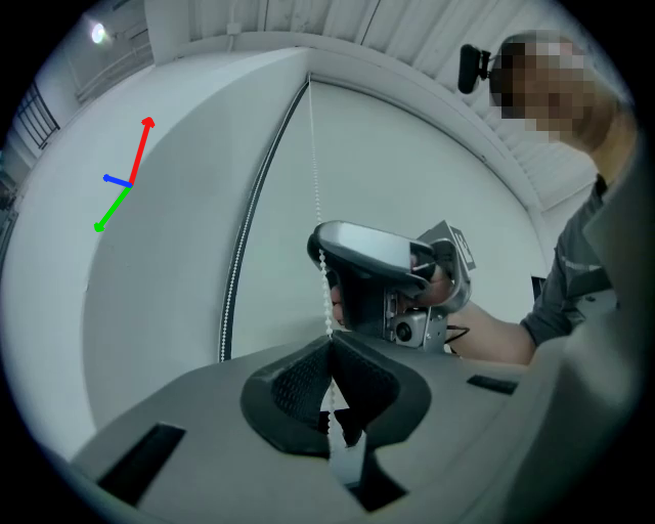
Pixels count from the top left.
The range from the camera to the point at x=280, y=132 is thirty-eight centimetres.
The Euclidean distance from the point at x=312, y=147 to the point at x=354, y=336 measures forty-seven centimetres.
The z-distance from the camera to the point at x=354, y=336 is nine centimetres.
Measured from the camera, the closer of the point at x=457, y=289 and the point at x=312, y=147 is the point at x=457, y=289.
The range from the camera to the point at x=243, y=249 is twenty-six centimetres.
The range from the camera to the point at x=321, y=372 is nine centimetres.
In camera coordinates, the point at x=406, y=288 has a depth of fourteen centimetres.
